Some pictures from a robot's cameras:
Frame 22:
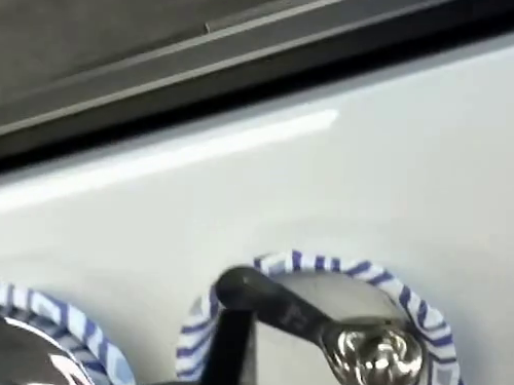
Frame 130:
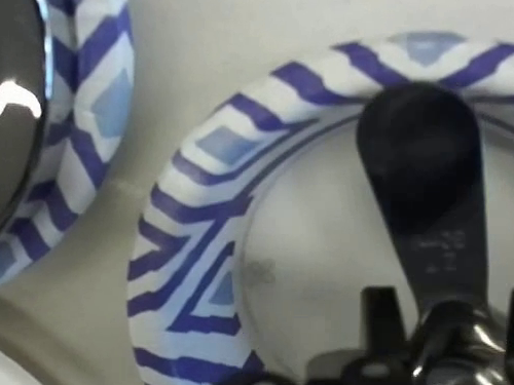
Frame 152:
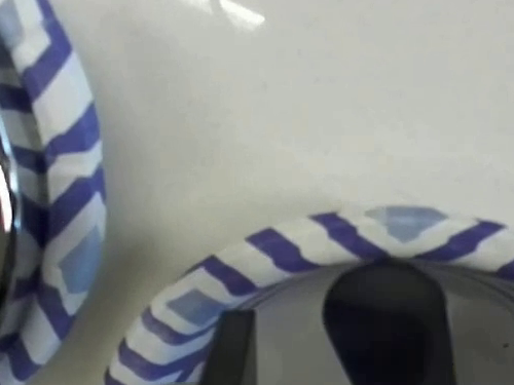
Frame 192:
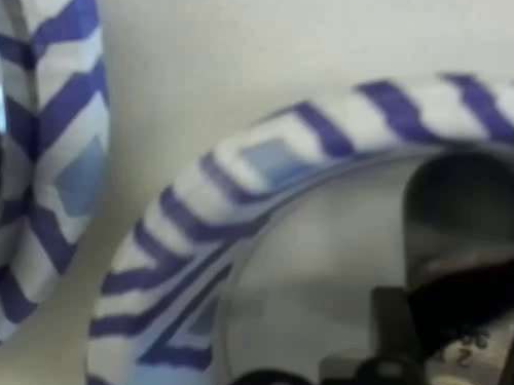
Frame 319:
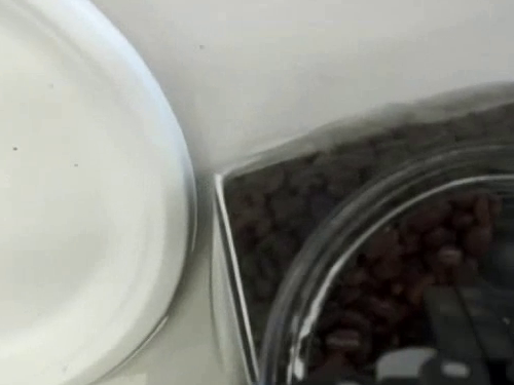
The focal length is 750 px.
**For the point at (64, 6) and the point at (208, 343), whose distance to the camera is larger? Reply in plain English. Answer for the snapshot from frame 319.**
That's the point at (208, 343).

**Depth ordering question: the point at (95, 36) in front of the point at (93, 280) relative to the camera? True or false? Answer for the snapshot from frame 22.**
false

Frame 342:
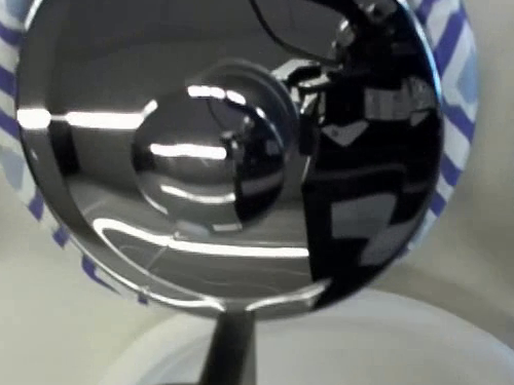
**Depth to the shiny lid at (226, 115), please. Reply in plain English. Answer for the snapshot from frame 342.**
22.9cm or so.

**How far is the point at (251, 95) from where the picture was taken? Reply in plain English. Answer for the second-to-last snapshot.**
Estimated at 29.1cm.

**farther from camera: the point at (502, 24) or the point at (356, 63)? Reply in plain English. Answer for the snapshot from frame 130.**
The point at (502, 24) is further.

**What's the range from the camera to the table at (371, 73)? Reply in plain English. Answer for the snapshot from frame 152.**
18.1cm or so.

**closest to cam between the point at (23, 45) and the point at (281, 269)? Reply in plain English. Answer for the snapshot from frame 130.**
The nearer one is the point at (23, 45).

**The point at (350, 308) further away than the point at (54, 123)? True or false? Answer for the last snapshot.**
true

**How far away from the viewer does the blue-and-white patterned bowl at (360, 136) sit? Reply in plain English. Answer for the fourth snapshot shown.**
Around 13.1cm.

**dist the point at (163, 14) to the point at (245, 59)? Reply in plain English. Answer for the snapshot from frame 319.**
Looks like 3.3cm.

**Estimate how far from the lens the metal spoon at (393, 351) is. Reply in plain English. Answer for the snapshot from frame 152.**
Roughly 20.2cm.

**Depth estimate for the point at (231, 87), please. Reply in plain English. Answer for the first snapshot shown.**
It's roughly 40.8cm from the lens.

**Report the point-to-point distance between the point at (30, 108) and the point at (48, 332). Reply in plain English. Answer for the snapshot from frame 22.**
Looks like 12.4cm.

